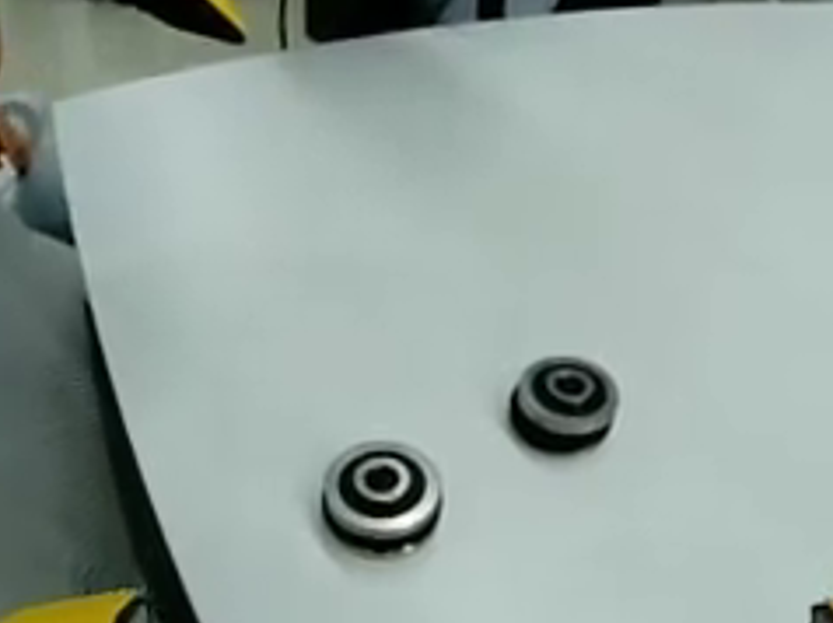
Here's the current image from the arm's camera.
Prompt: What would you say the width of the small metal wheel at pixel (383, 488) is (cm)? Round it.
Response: 4cm.

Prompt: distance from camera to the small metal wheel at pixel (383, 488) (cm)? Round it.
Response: 25cm.

